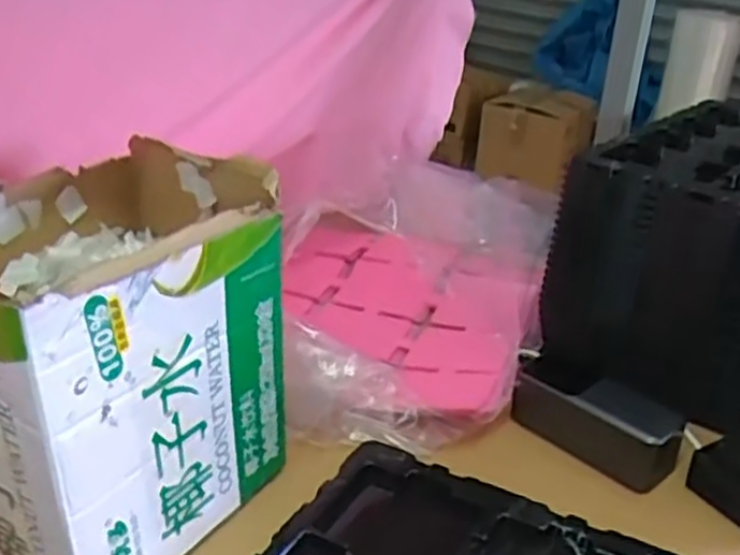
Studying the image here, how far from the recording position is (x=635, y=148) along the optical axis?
729mm

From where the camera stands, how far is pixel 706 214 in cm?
61.7

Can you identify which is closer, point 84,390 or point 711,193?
point 84,390

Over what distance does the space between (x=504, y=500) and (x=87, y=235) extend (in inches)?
13.17

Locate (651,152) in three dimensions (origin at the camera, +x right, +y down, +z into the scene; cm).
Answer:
(26.5, -11.7, 74.5)

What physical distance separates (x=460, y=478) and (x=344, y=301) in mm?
284

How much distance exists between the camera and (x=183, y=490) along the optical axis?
19.46 inches

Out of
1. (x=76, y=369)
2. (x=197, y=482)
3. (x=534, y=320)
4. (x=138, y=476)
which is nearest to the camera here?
(x=76, y=369)

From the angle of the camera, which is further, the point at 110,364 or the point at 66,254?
the point at 66,254

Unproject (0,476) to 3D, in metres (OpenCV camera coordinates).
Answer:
(-0.194, 0.105, 0.433)

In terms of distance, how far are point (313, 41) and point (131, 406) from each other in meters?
0.75

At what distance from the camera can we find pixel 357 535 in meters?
0.53

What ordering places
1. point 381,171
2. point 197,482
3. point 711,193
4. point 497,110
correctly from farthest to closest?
1. point 497,110
2. point 381,171
3. point 711,193
4. point 197,482

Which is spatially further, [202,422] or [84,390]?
[202,422]

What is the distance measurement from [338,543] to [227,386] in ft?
0.41

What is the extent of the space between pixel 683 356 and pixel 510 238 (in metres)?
0.25

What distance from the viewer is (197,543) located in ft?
1.70

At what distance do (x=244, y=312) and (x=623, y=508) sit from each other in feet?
0.99

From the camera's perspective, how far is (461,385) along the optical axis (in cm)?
68.0

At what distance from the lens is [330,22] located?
1055mm

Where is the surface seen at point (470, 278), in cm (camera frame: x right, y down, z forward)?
(10.3, 0.1, 81.1)

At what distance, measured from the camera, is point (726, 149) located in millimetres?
762

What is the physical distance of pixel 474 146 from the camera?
2802mm
